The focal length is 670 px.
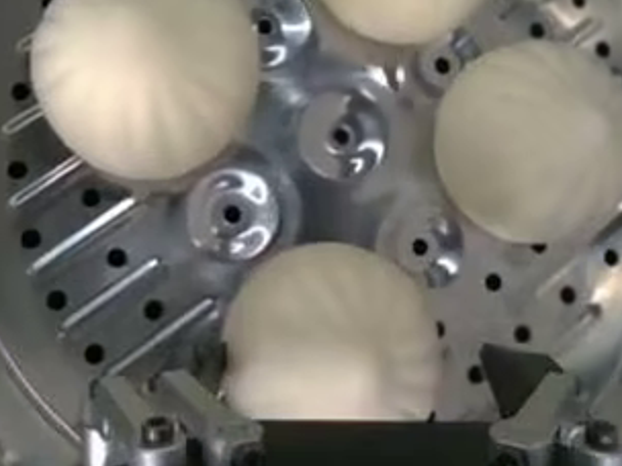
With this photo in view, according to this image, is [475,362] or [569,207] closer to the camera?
[569,207]

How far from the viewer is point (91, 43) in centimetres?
20.6

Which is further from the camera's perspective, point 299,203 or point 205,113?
point 299,203

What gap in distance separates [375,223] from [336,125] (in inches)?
1.57

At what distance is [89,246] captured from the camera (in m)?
0.238

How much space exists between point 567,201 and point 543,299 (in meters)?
0.049

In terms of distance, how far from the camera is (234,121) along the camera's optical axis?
0.757ft

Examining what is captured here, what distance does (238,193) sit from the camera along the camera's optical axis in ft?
0.803

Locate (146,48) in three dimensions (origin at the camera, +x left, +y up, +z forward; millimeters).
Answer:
(51, 58, 207)

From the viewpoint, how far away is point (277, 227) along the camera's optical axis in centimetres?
24.6

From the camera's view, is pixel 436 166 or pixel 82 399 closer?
pixel 82 399

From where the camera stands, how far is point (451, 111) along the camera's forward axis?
0.787 ft

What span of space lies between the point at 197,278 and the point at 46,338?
5.4cm

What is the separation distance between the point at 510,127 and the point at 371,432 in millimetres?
116

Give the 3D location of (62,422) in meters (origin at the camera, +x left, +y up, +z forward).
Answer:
(0.081, -0.061, 0.222)

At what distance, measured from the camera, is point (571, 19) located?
0.901 ft

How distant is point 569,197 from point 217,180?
0.406ft

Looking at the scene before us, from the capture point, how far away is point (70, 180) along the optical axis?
0.238 m

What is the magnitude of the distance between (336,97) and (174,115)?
0.222 feet

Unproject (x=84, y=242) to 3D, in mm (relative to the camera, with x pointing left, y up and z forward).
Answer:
(79, -3, 238)

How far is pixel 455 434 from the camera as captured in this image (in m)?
0.164
